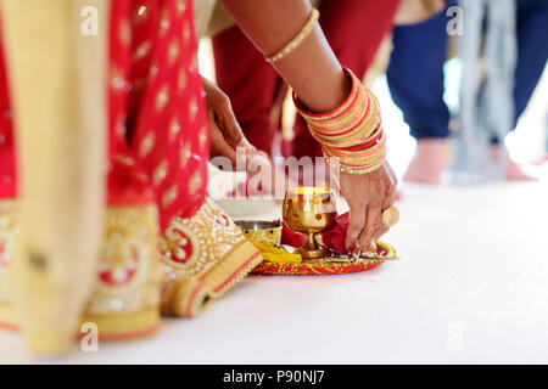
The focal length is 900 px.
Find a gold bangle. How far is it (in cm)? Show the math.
Location: (296, 38)
Opposite edges: (273, 62), (318, 11)
Span in the image = sqrt((318 - 273)^2 + (62 - 11)^2) = 68 px
True span ≈ 6.5 cm
Distance = focal length * true span / span in the image = 900 * 6.5 / 68 = 86.0 cm
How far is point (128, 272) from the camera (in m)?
0.725
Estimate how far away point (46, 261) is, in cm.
63.6
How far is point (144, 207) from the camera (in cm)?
72.7
